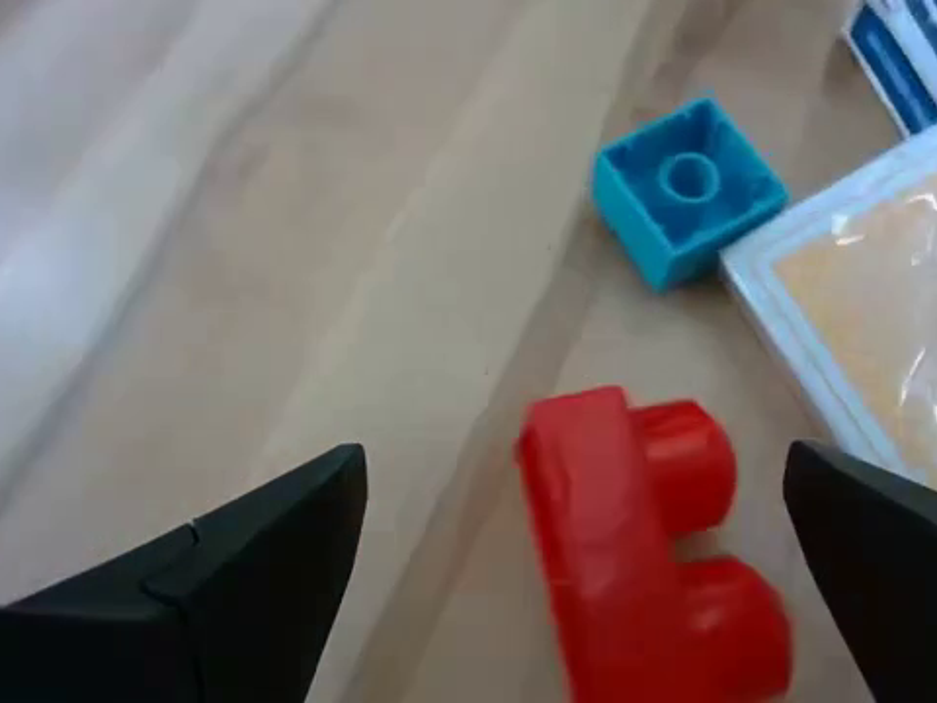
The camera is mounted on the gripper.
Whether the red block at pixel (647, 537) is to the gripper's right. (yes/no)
Yes
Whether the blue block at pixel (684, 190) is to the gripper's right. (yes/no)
Yes
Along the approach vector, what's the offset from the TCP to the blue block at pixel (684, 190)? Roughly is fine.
6 cm
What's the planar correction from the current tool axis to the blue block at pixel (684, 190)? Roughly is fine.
Right 3 cm, up 4 cm
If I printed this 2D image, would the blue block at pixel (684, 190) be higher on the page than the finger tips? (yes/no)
Yes
